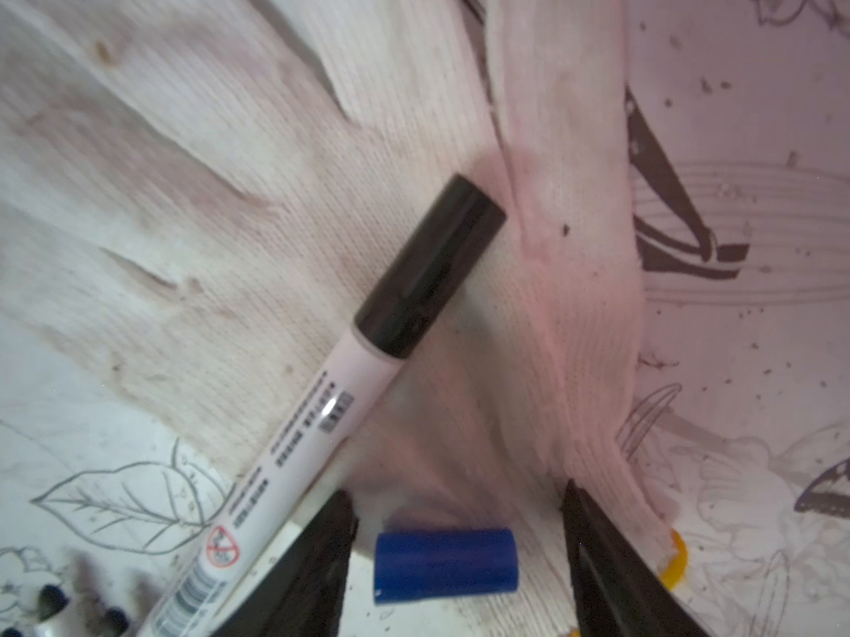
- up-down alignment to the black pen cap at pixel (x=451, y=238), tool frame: up by 7 centimeters
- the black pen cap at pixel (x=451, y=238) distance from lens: 7 centimeters
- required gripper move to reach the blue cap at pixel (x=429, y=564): left by 1 centimeter, down by 0 centimeters, back by 1 centimeter
